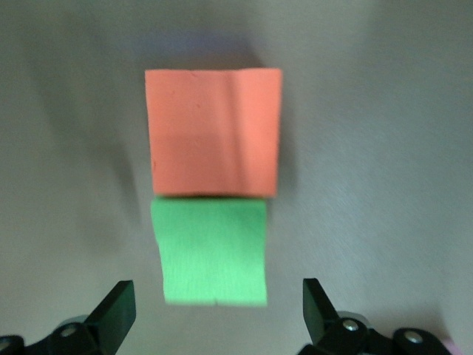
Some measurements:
[request] The green block at (213, 248) width? (Unit: centimeters) Format: JSON
[reply] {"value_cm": 5.7}
[request] Where along the depth axis is the orange block at (214, 132), counting from the camera? (Unit: centimeters) Format: JSON
[reply] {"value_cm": 13.4}
[request] What's the straight distance from the orange block at (214, 132) over to the green block at (213, 248)? (Unit: centimeters) Format: JSON
[reply] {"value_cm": 6.1}
